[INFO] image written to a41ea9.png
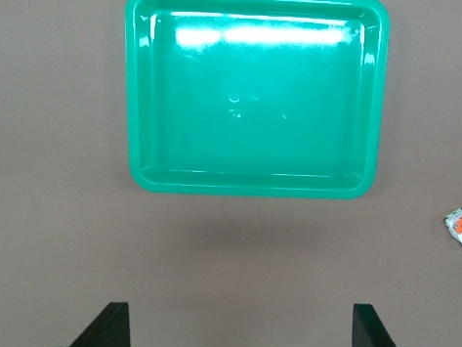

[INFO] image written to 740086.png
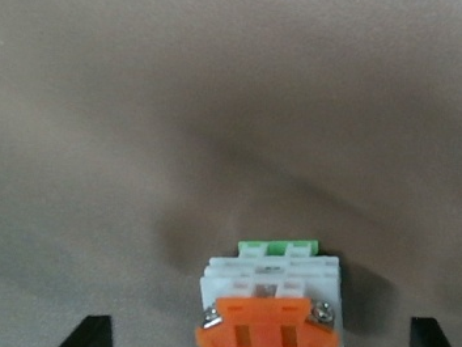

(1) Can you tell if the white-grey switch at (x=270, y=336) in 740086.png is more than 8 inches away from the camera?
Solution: No
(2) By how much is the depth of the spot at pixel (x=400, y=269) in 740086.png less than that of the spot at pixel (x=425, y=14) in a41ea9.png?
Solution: 13.1 inches
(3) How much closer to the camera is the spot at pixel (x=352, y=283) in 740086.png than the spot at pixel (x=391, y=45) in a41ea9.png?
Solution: 13.3 inches
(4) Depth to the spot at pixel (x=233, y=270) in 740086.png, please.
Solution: 5.6 inches
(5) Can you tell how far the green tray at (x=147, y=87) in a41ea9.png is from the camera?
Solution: 20.1 inches
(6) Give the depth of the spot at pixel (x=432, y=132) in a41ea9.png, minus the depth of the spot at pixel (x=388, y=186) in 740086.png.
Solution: 14.7 inches
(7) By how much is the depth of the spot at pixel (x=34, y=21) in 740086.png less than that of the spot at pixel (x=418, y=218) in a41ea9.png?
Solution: 15.7 inches
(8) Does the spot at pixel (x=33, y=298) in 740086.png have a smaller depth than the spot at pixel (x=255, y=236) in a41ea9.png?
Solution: Yes
